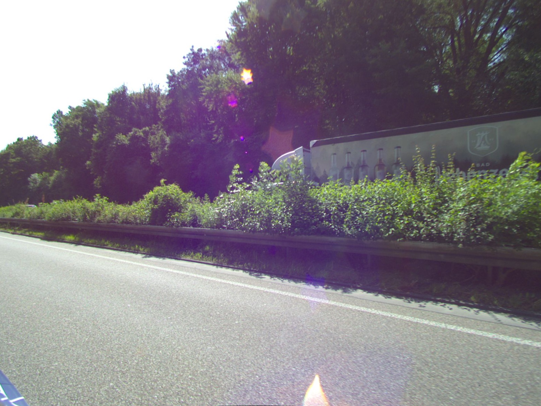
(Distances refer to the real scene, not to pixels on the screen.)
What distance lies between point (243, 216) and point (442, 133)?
816 centimetres

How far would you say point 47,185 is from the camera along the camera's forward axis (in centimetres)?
6570

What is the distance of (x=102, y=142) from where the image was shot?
1789 inches

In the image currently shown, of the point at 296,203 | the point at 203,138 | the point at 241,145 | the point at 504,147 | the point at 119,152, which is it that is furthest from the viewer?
the point at 119,152

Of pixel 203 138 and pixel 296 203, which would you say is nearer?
pixel 296 203

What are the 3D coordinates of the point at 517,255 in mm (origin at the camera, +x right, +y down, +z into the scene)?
(3585, 744, 5051)

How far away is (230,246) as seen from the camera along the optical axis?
9213mm

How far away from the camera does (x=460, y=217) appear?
18.9ft

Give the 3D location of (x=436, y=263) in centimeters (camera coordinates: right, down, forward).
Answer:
(315, 111, 656)

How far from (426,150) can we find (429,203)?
23.3 feet

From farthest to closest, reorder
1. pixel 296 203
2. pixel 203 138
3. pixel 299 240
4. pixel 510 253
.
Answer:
pixel 203 138
pixel 296 203
pixel 299 240
pixel 510 253

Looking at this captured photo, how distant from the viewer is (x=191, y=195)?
475 inches

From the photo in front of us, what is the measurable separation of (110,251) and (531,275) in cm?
1098

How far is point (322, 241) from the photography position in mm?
7094

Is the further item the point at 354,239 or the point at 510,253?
the point at 354,239

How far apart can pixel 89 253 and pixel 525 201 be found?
36.5ft

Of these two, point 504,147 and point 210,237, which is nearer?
point 210,237

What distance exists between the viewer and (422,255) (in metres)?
5.83

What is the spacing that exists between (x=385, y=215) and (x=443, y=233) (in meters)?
1.05

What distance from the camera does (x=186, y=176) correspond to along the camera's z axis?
3563 centimetres

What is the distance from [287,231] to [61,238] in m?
12.3

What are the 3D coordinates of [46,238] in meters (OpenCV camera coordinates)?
(-10.82, 1.63, 15.82)

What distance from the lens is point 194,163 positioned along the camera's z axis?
3744cm
